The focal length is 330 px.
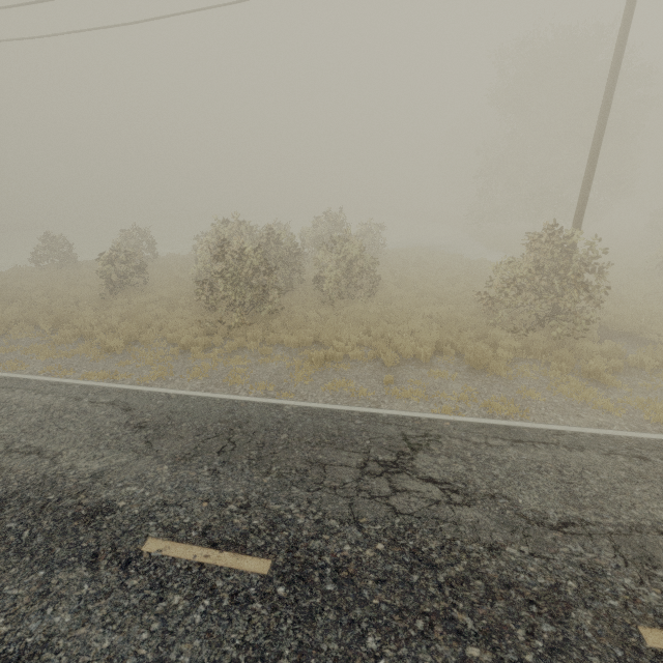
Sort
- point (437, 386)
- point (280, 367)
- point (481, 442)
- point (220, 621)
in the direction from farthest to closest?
point (280, 367) → point (437, 386) → point (481, 442) → point (220, 621)

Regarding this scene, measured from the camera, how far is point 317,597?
3.84 m

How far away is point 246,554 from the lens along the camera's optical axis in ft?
14.1

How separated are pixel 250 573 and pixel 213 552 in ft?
1.96

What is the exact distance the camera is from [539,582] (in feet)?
12.9

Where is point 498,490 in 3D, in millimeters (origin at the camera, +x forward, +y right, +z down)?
(5188, 2618, 2488)

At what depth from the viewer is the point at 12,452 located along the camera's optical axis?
6.15 m

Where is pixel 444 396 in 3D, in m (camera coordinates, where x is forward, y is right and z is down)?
(7.98, 2.73, 1.56)

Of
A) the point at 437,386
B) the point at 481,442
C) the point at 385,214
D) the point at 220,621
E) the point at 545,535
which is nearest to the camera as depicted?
the point at 220,621

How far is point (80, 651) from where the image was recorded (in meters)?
3.44

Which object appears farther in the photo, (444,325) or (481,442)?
(444,325)

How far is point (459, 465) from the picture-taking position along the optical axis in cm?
570

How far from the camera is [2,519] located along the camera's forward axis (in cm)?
484

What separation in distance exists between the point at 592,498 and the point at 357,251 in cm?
1085

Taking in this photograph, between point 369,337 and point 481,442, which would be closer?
point 481,442

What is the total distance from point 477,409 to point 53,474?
824cm

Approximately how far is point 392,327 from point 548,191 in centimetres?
2506

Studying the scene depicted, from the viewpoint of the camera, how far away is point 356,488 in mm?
5258

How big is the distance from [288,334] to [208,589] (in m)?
8.49

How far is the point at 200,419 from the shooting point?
7043mm

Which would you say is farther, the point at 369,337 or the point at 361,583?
the point at 369,337

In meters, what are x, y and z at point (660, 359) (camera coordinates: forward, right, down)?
(9.14, 9.07, 0.79)
